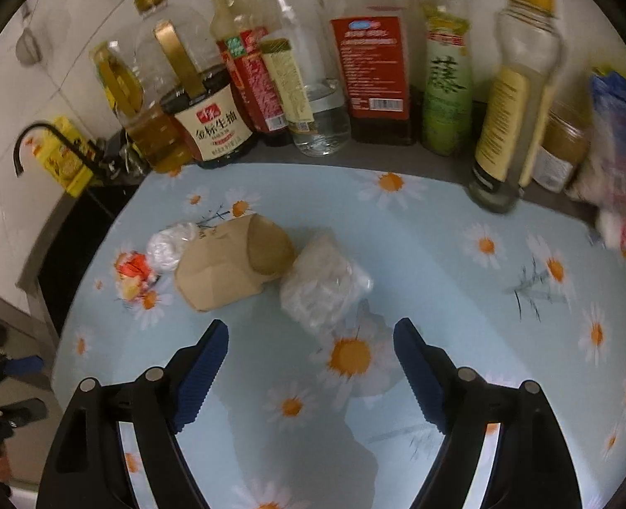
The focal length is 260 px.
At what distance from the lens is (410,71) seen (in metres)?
0.176

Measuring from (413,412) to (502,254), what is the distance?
0.135 meters

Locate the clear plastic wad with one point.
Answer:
[326, 288]

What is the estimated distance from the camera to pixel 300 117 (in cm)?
21.7

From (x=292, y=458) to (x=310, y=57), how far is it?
302 millimetres

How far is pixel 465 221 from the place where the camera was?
184 millimetres

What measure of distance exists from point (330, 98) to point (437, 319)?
21.0 cm

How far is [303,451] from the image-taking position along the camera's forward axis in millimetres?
129

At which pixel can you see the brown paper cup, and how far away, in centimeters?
(233, 269), 18.1 centimeters

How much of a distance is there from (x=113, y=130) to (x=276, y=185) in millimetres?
596

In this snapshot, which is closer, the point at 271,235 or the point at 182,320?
the point at 271,235

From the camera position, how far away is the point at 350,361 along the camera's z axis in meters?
0.155

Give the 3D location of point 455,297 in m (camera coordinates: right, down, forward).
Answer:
(0.100, 0.030, 0.158)

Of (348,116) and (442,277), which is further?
(348,116)

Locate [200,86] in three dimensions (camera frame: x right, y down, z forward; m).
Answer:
(-0.118, -0.178, 0.208)

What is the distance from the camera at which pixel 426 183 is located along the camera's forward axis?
21.2 cm

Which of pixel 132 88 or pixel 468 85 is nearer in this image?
pixel 468 85

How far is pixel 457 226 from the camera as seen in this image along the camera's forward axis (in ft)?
0.604

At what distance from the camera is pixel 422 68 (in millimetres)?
171
